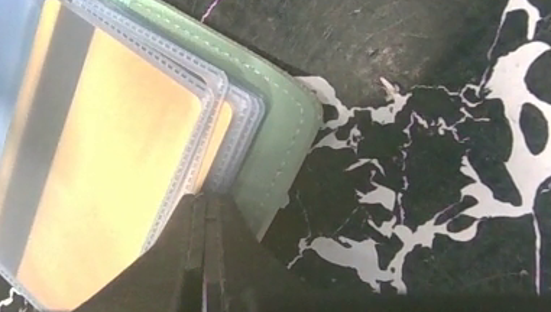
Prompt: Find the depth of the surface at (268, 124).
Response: 14.9 cm.

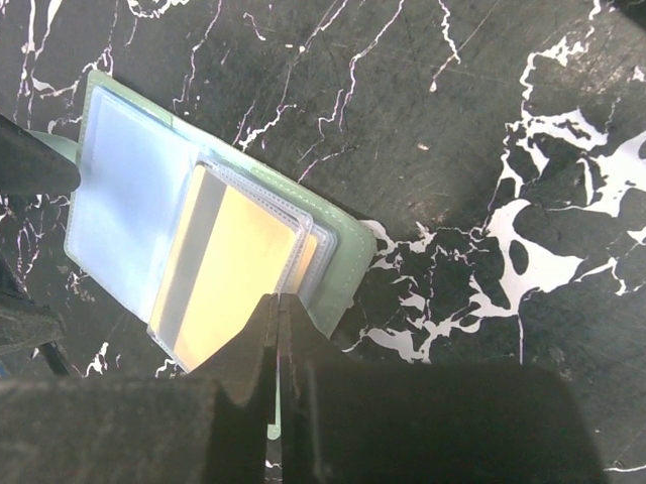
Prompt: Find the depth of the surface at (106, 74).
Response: 19.8 cm.

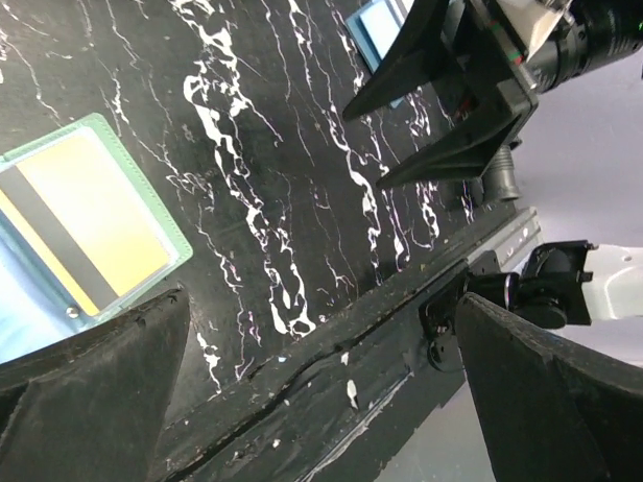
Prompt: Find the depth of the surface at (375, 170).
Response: 46.6 cm.

